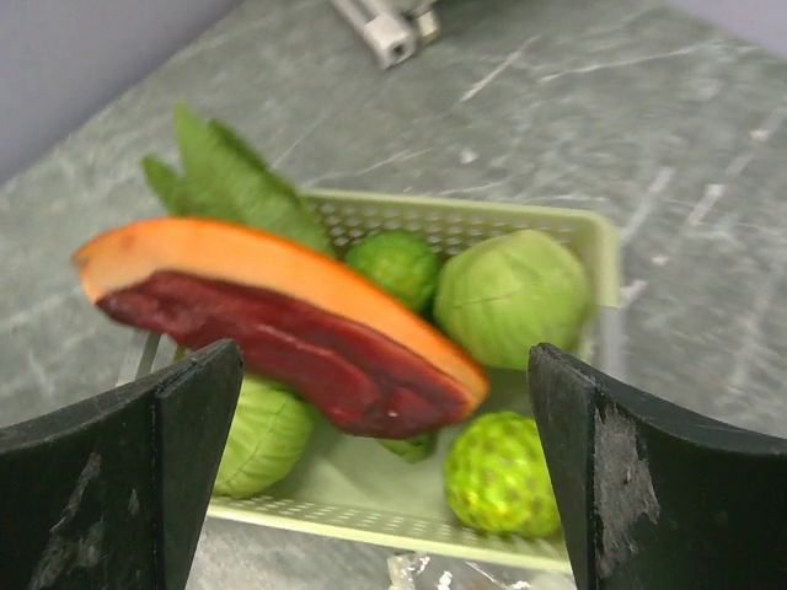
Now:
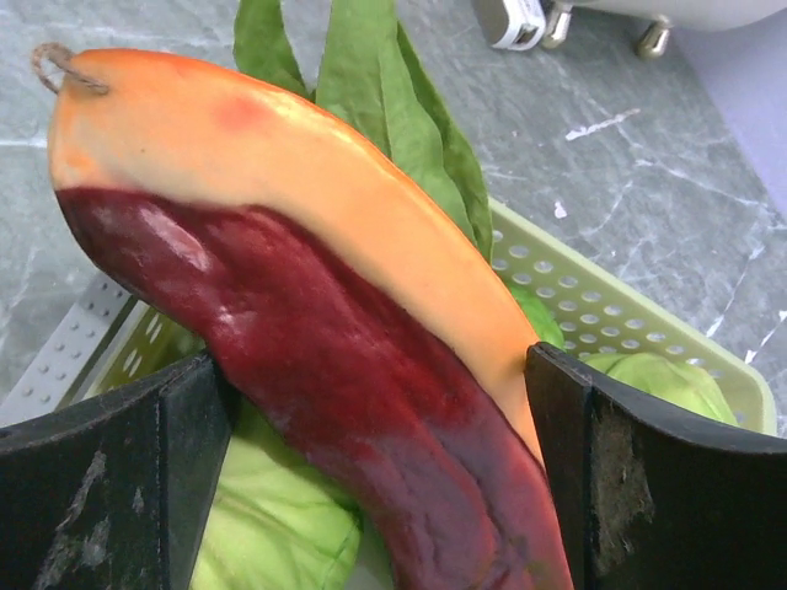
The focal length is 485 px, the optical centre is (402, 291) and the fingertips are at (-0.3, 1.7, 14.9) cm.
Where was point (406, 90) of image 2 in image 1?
[236, 167]
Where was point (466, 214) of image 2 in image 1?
[296, 212]
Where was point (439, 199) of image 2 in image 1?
[275, 210]
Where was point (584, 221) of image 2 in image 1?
[494, 154]
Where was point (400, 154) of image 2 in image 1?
[240, 201]
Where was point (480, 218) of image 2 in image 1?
[303, 212]
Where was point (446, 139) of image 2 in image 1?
[268, 178]
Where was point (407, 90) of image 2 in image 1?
[237, 166]
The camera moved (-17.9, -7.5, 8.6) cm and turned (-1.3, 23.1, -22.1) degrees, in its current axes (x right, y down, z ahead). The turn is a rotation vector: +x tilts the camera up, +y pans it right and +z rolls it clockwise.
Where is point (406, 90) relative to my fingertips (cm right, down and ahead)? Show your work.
Same point in image 1: (236, 167)
Lens distortion: small
Without the rotation = (236, 167) rotated by (1.3, -23.1, 22.1) degrees = (55, 14)
Disparity in x = 55 − 406 = -351 px
Pixels from centre = 55 − 402 = -347 px
Depth = (focal length × move right − pixels from centre × move ahead) ÷ disparity = (485 × (-17.9) − (-347) × 8.6) ÷ (-351) = (-8681.5 − (-2984.2)) ÷ (-351) = -5697.3 ÷ (-351) = 16.2 cm
Right of the camera = (x − centre x) × depth ÷ focal length = (406 − 402) × 16.2 ÷ 485 = 0.1 cm
Down from the camera = (y − centre y) × depth ÷ focal length = (90 − 291) × 16.2 ÷ 485 = -6.7 cm
From the fingertips = (right, down, depth) − fingertips = (0.1, -6.7, 16.2) − (-0.3, 1.7, 14.9) = (0.4, -8.4, 1.3) cm
Would the fingertips close on that exact spot? no
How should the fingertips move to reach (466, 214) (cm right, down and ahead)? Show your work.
Same point in image 1: (296, 212)
Lens distortion: small
Without the rotation = (296, 212) rotated by (1.3, -23.1, 22.1) degrees = (113, 103)
Disparity in x = 113 − 466 = -353 px
Pixels from centre = 113 − 402 = -289 px
Depth = (focal length × move right − pixels from centre × move ahead) ÷ disparity = (485 × (-17.9) − (-289) × 8.6) ÷ (-353) = (-8681.5 − (-2485.4)) ÷ (-353) = -6196.1 ÷ (-353) = 17.6 cm
Right of the camera = (x − centre x) × depth ÷ focal length = (466 − 402) × 17.6 ÷ 485 = 2.3 cm
Down from the camera = (y − centre y) × depth ÷ focal length = (214 − 291) × 17.6 ÷ 485 = -2.8 cm
From the fingertips = (right, down, depth) − fingertips = (2.3, -2.8, 17.6) − (-0.3, 1.7, 14.9) = (2.6, -4.5, 2.7) cm
Would the fingertips close on that exact spot? no
